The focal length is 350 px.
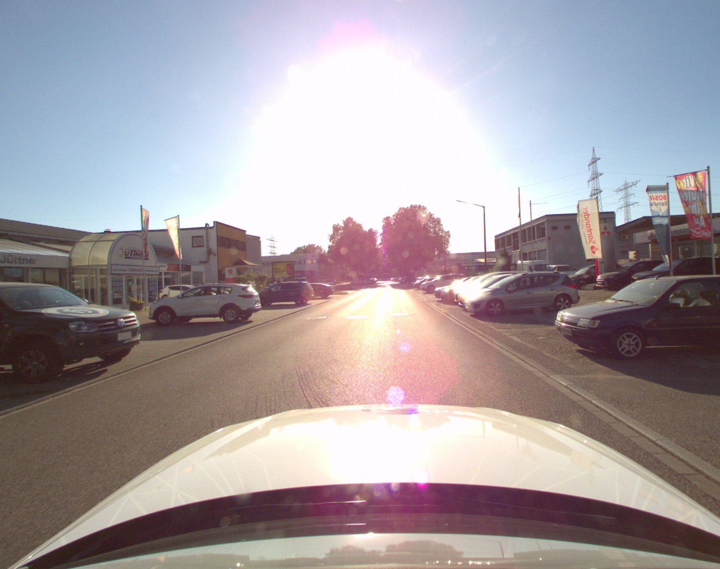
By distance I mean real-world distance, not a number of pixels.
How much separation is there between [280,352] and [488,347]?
4.53 meters

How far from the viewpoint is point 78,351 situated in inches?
266

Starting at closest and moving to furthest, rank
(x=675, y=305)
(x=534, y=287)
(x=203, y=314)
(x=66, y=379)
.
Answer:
(x=675, y=305) → (x=66, y=379) → (x=534, y=287) → (x=203, y=314)

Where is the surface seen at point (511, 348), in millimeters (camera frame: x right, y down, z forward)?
(3136, 1308, 6987)

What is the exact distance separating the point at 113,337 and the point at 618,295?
10.2 metres

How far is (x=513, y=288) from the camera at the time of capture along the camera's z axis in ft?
40.5

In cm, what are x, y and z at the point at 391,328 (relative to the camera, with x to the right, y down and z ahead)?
(102, 133, 1067)

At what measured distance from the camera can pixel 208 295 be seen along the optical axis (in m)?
15.0

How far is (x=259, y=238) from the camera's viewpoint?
63.4 meters

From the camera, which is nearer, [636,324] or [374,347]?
[636,324]

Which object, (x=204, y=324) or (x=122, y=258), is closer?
(x=204, y=324)

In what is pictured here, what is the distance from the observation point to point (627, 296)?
6133 millimetres

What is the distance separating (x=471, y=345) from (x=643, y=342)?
308cm

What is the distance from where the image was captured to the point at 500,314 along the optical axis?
12.7 meters

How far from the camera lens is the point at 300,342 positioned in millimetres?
8947

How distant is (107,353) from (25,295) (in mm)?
2814

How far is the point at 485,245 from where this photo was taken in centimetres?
3423

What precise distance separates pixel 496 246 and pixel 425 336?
53872 mm

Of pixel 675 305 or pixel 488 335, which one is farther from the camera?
pixel 488 335

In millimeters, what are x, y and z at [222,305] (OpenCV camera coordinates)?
(-5632, 863, 14902)

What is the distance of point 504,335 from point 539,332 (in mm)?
1101

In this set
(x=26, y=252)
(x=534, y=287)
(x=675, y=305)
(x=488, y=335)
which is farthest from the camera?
(x=26, y=252)

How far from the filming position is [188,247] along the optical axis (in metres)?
42.1
